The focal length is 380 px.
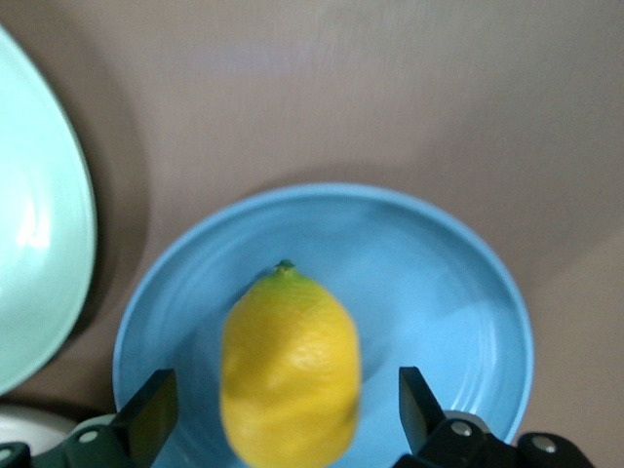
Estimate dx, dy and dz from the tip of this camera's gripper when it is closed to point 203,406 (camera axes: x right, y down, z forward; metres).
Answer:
(-0.046, 0.028, 0.029)

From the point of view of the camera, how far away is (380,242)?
0.555 feet

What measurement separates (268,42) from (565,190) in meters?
0.151

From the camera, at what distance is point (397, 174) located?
173 mm

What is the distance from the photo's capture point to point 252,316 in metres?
0.152

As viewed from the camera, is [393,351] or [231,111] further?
[393,351]

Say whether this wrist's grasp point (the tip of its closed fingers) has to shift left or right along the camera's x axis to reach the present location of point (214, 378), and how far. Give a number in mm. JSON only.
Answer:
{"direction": "left", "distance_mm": 40}

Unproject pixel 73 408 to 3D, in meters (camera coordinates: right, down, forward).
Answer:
(-0.132, 0.094, 0.204)

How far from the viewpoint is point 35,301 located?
168mm

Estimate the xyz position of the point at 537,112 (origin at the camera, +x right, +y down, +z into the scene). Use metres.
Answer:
(0.100, -0.055, 0.167)

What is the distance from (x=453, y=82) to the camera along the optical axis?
0.533 ft

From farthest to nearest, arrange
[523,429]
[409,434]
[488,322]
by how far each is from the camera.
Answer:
[523,429] > [488,322] > [409,434]

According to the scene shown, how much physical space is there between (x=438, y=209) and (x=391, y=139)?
0.128 ft

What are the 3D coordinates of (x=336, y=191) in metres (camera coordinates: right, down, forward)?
(0.010, -0.019, 0.164)

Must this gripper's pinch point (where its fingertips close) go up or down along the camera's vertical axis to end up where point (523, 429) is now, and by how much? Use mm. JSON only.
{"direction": "down", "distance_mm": 53}

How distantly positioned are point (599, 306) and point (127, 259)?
24.1 cm

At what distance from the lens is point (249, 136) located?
0.167m

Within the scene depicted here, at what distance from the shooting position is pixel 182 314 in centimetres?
17.4

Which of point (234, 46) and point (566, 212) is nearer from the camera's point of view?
point (234, 46)

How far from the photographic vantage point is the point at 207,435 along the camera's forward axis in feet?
0.644

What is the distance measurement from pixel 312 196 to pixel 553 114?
0.114 m

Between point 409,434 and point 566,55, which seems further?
point 566,55

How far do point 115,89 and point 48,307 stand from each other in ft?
0.331

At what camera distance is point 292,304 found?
152 mm

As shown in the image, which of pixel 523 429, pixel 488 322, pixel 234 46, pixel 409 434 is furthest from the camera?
pixel 523 429

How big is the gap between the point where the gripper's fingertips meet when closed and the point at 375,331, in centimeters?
4.8

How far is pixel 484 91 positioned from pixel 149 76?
0.144 m
